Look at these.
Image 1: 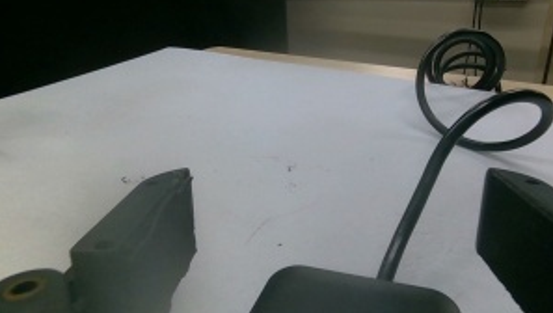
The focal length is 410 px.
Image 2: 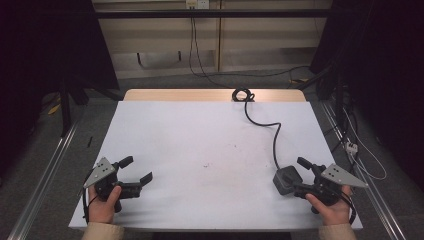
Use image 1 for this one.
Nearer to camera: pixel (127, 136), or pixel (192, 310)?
Pixel (192, 310).

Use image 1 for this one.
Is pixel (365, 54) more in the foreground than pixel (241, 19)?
Nope.

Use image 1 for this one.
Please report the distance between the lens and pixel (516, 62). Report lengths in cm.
About 137 cm.

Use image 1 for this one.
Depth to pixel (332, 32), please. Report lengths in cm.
About 177 cm.

